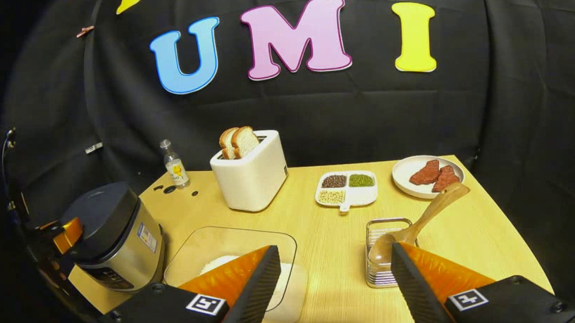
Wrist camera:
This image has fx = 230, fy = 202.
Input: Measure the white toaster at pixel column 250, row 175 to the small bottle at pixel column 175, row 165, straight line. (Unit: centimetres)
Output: Around 36.3 cm, point to point.
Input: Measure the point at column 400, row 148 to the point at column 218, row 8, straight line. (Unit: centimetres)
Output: Around 92.9 cm, point to point.
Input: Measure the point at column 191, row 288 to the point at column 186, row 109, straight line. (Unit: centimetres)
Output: Around 87.1 cm, point to point.
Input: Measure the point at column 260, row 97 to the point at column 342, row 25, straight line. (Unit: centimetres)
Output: Around 40.2 cm, point to point.
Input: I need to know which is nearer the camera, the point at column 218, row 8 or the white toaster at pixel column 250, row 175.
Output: The white toaster at pixel column 250, row 175, by the look of it.
